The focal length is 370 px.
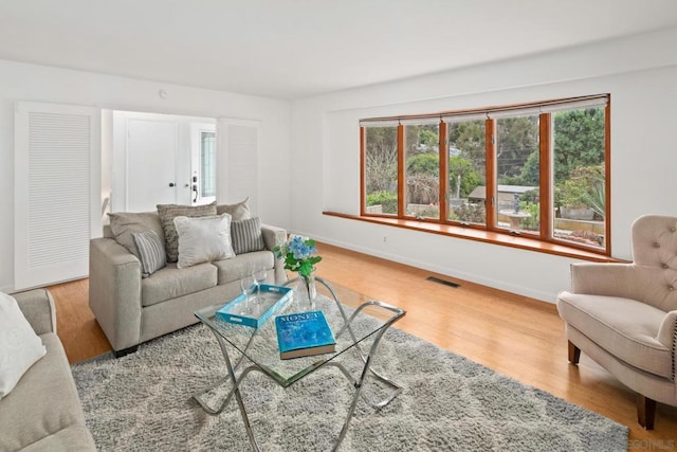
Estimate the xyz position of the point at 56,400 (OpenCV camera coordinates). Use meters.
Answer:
(-1.03, 0.64, 1.35)

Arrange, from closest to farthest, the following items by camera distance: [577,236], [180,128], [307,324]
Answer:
[307,324] < [577,236] < [180,128]

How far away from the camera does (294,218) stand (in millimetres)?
6645

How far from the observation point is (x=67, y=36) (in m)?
3.05

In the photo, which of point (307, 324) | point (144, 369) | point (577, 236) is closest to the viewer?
point (307, 324)

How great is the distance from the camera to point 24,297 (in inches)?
72.1

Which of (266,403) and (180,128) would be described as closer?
(266,403)

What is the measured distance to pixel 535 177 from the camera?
4.06 m

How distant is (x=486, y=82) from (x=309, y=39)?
202 cm

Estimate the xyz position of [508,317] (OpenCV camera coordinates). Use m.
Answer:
(1.50, 0.80, 3.26)

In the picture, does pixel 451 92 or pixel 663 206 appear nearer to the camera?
pixel 663 206

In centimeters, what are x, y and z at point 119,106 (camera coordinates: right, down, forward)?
(-266, -145, 447)

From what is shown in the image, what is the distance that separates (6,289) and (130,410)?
3.08 meters

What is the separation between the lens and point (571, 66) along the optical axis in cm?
340

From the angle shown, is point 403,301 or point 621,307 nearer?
point 621,307

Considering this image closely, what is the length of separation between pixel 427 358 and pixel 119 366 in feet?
6.66

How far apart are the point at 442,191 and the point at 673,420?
337 centimetres

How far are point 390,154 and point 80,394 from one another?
4.46 metres

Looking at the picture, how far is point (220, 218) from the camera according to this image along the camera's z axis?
10.8ft

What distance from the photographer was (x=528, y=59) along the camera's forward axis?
12.0 ft

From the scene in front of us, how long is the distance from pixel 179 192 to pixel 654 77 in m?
5.82

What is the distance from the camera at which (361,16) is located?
105 inches

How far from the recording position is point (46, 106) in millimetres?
3883
